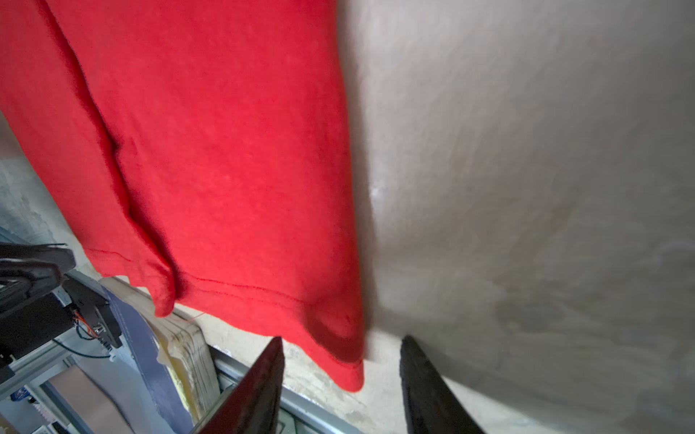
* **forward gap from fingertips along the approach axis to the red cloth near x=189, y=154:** 3.5 cm.
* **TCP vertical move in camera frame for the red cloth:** Up.
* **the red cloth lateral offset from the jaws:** Left by 5.9 cm.
